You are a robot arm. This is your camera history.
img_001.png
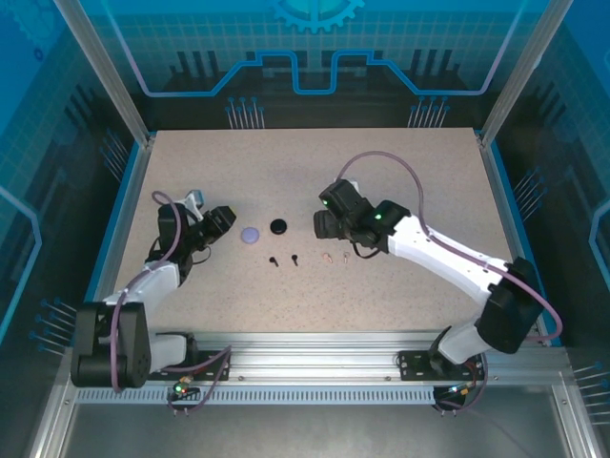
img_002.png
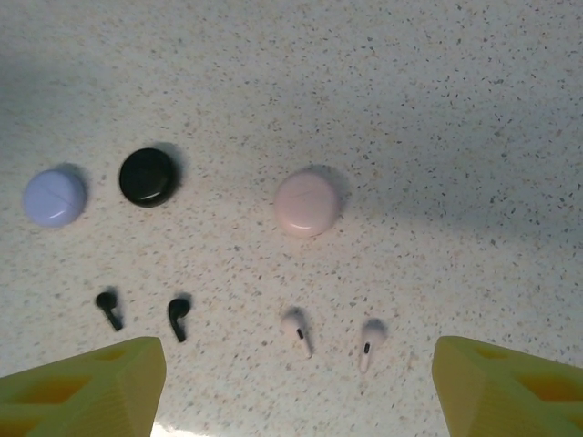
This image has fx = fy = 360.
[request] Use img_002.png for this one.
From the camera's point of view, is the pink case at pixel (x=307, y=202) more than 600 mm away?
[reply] no
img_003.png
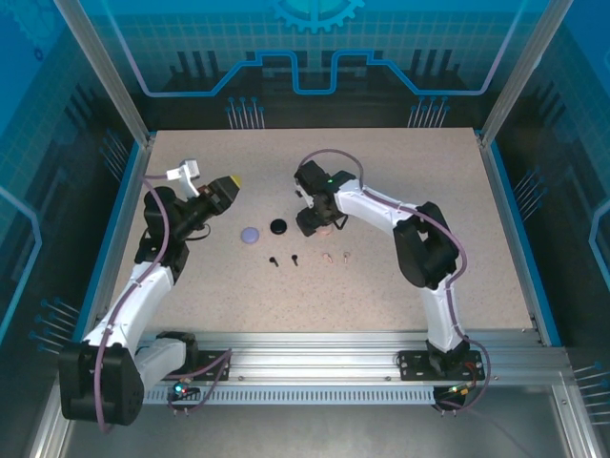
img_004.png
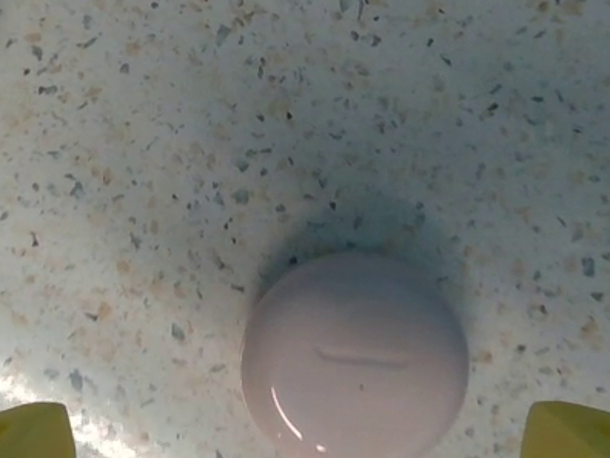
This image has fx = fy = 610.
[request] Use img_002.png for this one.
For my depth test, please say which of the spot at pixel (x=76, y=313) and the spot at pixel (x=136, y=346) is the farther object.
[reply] spot at pixel (x=76, y=313)
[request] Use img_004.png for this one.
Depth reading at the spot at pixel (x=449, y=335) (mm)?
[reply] 126
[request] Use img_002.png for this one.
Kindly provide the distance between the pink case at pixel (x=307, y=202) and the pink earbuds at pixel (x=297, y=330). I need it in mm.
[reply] 90
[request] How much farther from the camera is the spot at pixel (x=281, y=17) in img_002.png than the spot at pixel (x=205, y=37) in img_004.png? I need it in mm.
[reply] 186
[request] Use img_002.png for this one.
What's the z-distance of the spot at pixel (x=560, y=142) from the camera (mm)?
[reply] 263
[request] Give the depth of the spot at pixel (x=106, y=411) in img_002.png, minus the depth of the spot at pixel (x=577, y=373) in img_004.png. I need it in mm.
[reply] -83
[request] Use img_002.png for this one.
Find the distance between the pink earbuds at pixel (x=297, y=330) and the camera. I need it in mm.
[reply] 245
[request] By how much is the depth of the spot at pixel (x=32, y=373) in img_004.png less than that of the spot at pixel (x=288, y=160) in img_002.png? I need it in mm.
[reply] 148
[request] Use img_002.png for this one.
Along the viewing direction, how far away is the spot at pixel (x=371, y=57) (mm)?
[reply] 297
